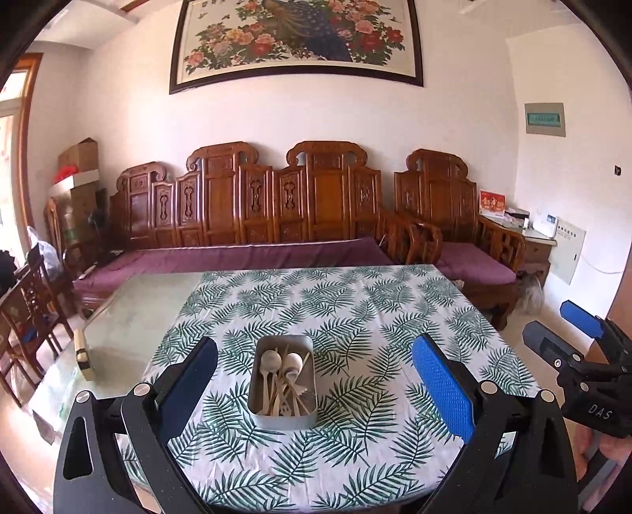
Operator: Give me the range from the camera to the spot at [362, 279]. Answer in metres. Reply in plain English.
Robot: The spot at [362, 279] sits 0.86 m from the camera.
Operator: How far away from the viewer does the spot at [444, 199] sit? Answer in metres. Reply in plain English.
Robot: From the viewpoint of this photo, the spot at [444, 199] is 1.50 m away.
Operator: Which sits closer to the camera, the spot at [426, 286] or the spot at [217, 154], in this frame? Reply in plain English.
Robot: Looking at the spot at [426, 286] and the spot at [217, 154], the camera sits closer to the spot at [426, 286].
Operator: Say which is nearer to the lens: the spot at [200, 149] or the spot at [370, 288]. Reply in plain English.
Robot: Measured from the camera, the closer of the spot at [200, 149] and the spot at [370, 288] is the spot at [370, 288].
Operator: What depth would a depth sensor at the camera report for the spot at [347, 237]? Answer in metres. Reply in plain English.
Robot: Looking through the camera, the spot at [347, 237] is about 1.54 m away.
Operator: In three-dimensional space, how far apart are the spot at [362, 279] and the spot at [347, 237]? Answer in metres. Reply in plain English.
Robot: The vector from the spot at [362, 279] to the spot at [347, 237] has a length of 0.72 m.
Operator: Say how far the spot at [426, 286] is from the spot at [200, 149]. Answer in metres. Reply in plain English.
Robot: The direct distance between the spot at [426, 286] and the spot at [200, 149] works out to 1.55 m.
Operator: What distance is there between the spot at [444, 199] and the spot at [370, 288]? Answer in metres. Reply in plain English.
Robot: In the real scene, the spot at [444, 199] and the spot at [370, 288] are separated by 1.15 m, point to point.
